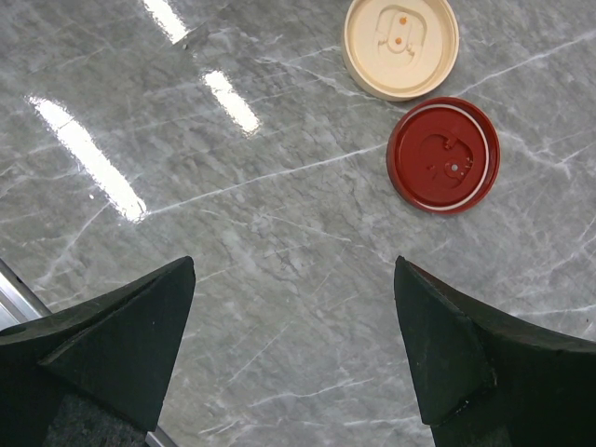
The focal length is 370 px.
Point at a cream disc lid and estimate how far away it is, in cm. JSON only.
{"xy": [400, 44], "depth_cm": 36.7}
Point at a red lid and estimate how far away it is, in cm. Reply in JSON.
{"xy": [443, 154], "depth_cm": 38.1}
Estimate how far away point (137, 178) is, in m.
0.345
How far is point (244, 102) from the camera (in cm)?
35.5
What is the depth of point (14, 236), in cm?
33.4
